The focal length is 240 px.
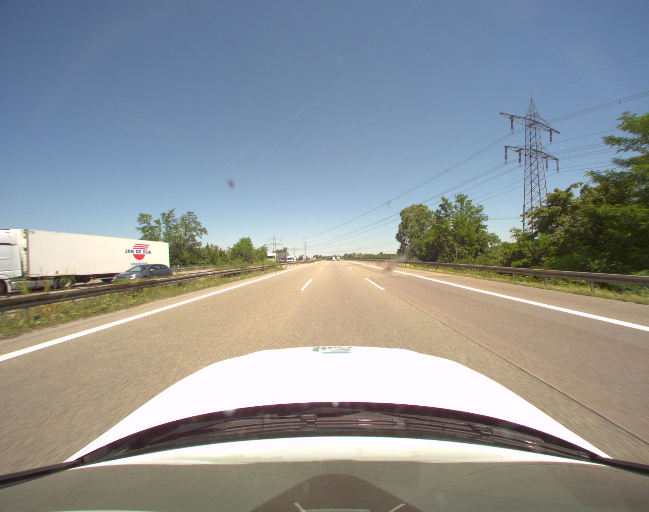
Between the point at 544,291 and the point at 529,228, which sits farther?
the point at 529,228

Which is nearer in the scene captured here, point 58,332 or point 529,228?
point 58,332

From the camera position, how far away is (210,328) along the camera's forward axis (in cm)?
546

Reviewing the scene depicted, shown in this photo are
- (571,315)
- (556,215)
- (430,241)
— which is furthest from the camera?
(430,241)

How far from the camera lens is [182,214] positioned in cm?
5599

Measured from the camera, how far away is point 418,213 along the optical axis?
5395 cm

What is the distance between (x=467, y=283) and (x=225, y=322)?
38.5 ft

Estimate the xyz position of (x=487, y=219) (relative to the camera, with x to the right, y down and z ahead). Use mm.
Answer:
(20361, -4473, 31174)

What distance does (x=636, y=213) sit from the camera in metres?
11.7

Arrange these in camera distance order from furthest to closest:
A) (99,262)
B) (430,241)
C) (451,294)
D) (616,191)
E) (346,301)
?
(430,241)
(99,262)
(616,191)
(451,294)
(346,301)

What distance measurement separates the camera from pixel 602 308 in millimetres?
6478

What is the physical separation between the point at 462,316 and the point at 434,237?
32.8 m

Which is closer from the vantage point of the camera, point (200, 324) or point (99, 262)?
point (200, 324)

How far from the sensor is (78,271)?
18.5 meters

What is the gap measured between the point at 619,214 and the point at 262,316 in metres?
15.7

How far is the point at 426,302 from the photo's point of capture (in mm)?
7996

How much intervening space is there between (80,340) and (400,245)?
216 ft

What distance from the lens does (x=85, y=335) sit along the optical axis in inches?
197

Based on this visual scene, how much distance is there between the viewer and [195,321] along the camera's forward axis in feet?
19.6

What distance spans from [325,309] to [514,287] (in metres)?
9.39

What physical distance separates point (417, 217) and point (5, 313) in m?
59.2

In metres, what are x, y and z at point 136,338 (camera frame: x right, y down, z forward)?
(-3.77, 1.63, 4.77)

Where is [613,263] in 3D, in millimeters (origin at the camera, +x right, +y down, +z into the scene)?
(13700, 435, 11718)
